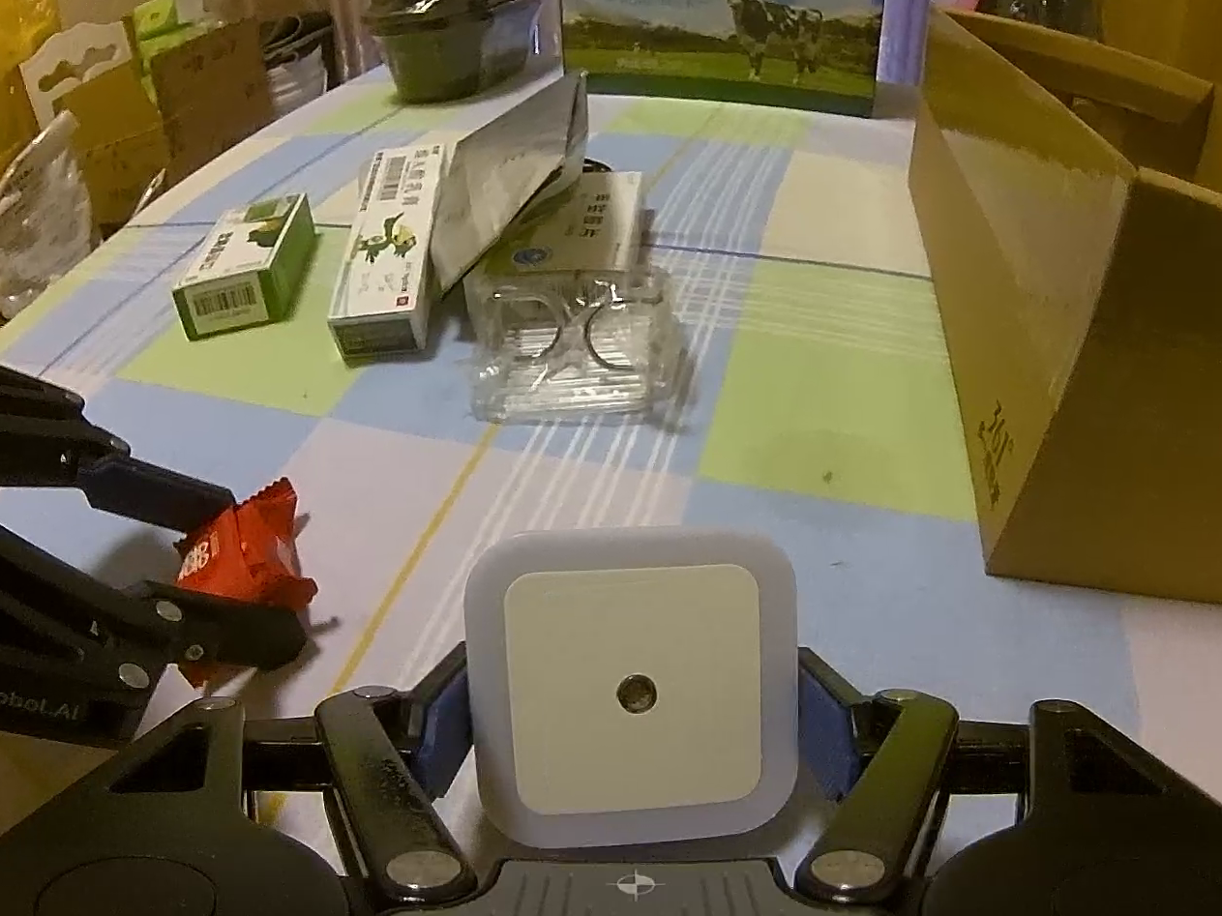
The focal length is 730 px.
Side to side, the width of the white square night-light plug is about 55 mm.
